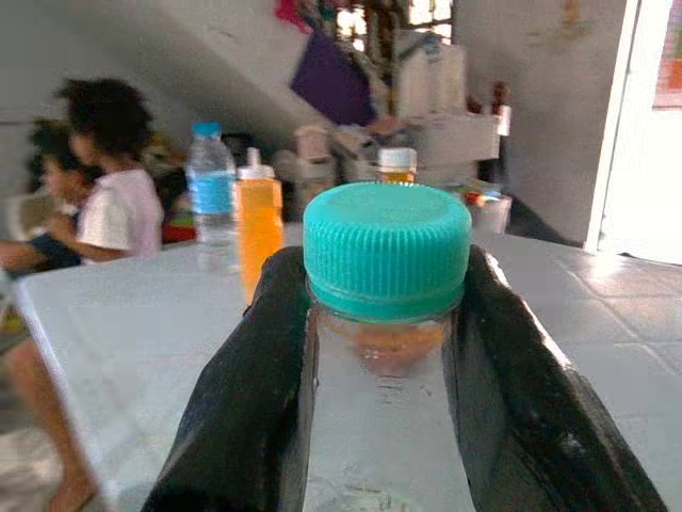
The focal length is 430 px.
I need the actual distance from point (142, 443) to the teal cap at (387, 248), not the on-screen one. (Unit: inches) 12.6
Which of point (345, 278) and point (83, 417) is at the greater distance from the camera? point (83, 417)
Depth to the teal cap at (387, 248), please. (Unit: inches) 2.5
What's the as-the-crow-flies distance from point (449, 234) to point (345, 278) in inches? 0.7
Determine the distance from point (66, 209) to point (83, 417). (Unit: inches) 41.0
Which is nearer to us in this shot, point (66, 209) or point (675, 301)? point (675, 301)
